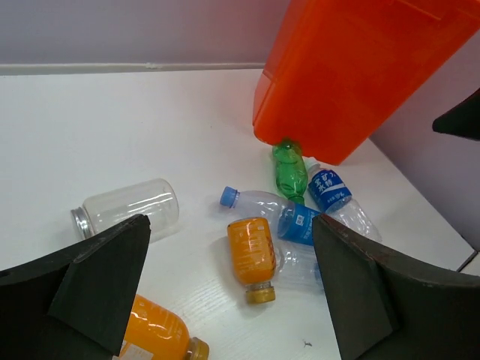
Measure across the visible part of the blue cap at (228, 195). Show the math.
True size ≈ 3.0 cm
Endpoints: (225, 205), (231, 187)
Size in the image = √((231 - 225)² + (205 - 187)²) = 19 px
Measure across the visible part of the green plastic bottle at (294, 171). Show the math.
True size ≈ 5.8 cm
Endpoints: (275, 174), (306, 170)
Size in the image = √((306 - 275)² + (174 - 170)²) = 31 px
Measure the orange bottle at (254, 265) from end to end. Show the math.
True size ≈ 11.3 cm
Endpoints: (246, 219), (261, 302)
Size in the image = √((261 - 246)² + (302 - 219)²) = 84 px
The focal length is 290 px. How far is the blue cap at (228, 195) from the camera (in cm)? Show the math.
Distance from the camera = focal length × true size / size in the image = 290 × 3.0 / 19 = 45.8 cm
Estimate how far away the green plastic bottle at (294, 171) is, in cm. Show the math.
Distance from the camera = focal length × true size / size in the image = 290 × 5.8 / 31 = 54.3 cm
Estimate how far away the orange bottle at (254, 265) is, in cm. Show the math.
Distance from the camera = focal length × true size / size in the image = 290 × 11.3 / 84 = 39.0 cm
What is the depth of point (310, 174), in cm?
59.0
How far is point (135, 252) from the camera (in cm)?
12.9
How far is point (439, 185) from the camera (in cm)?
75.8
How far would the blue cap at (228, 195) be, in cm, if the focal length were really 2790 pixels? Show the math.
Distance from the camera = focal length × true size / size in the image = 2790 × 3.0 / 19 = 440.5 cm
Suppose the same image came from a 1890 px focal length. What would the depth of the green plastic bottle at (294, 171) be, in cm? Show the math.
Distance from the camera = focal length × true size / size in the image = 1890 × 5.8 / 31 = 353.6 cm
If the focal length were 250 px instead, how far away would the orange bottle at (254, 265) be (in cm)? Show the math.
Distance from the camera = focal length × true size / size in the image = 250 × 11.3 / 84 = 33.6 cm
